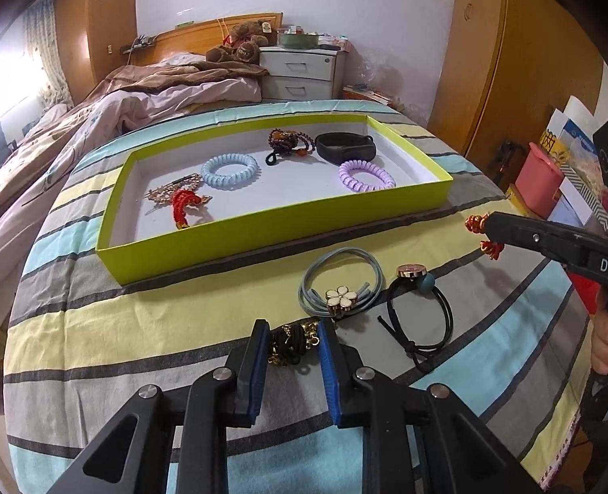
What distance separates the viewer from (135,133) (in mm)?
299

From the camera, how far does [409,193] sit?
0.572 feet

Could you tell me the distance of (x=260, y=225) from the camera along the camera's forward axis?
142 millimetres

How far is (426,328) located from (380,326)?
3.1 centimetres

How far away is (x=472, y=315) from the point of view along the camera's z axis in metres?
0.136

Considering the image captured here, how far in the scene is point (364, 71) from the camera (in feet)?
3.993

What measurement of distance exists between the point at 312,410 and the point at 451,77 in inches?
59.29

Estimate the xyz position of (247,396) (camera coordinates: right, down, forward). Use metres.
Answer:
(-0.018, 0.048, 0.068)

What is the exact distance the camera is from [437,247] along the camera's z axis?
177 millimetres

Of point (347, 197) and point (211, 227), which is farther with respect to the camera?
point (347, 197)

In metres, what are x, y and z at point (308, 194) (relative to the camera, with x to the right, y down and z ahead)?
(0.004, -0.043, 0.201)

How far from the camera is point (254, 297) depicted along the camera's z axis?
137 millimetres

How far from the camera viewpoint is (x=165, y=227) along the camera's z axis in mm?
167

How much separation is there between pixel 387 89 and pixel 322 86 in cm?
55.4

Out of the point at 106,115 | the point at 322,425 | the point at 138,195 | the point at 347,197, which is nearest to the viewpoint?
the point at 322,425

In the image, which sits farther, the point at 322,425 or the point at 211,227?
the point at 211,227

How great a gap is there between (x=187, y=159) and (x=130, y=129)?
631 mm

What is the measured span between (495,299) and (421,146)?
246mm

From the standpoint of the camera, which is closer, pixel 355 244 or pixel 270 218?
pixel 270 218

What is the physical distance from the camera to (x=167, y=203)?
18.5cm

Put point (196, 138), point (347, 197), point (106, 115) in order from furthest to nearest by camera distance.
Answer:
1. point (106, 115)
2. point (196, 138)
3. point (347, 197)

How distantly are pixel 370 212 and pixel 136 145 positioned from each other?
327 millimetres

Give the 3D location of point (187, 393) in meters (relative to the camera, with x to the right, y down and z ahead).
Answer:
(-0.040, 0.049, 0.067)
